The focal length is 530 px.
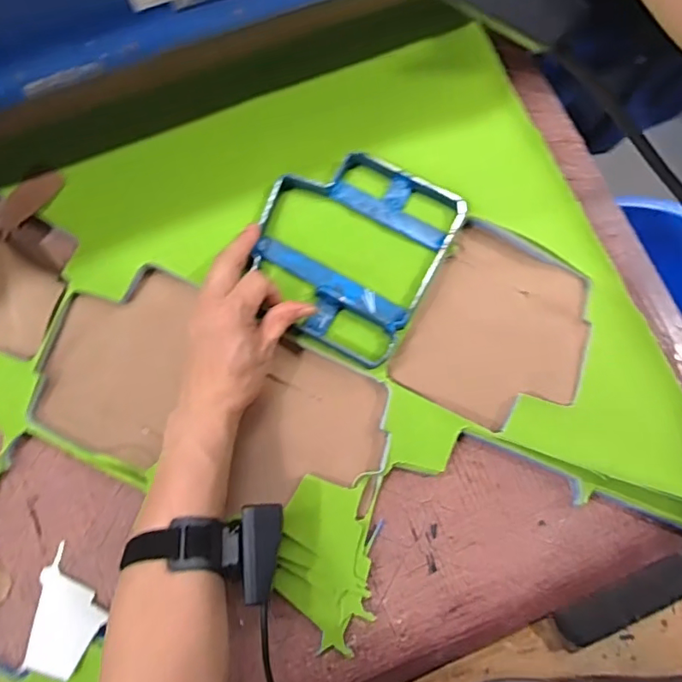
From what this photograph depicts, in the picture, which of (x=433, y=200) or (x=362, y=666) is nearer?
(x=362, y=666)

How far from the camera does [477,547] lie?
45.7cm

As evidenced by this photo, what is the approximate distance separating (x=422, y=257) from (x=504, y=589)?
11.71 inches

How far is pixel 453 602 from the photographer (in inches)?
17.61

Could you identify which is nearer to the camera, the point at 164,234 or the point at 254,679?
the point at 254,679

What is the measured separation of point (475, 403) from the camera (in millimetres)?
493

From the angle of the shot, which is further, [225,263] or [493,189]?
[493,189]

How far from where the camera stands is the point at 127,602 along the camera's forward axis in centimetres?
35.0

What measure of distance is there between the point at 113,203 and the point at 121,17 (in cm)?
17.1

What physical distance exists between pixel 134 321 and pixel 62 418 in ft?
0.35

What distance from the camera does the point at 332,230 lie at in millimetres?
495

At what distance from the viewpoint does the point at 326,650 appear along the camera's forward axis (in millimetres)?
432

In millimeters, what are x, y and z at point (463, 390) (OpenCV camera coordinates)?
(116, 46, 497)

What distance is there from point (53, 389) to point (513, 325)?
425 mm

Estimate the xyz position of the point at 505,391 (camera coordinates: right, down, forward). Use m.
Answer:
(0.154, 0.047, 0.493)

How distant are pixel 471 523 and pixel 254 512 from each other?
193mm

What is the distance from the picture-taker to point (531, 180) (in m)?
0.49

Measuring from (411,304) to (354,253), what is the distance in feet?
0.24

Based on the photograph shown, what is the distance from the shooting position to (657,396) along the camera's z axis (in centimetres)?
45.8

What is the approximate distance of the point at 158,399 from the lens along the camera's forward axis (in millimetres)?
481

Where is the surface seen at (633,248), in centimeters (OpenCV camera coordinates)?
(29.3, -9.2, 52.9)
